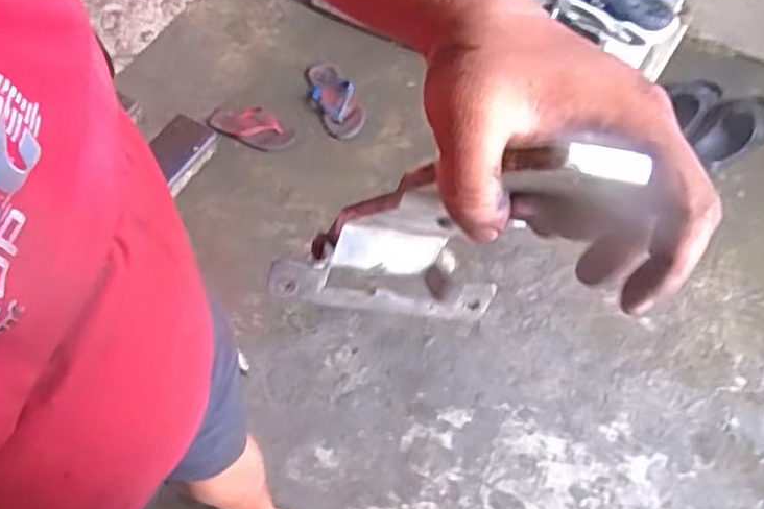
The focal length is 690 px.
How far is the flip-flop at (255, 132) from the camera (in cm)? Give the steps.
Opposite edges: (214, 111), (289, 144)
Physical span ≈ 21.7 cm
Span in pixels = √((289 - 214)² + (144 - 111)²) = 82 px
Distance = focal length · physical span / span in pixels = 690 · 21.7 / 82 = 182.6 cm
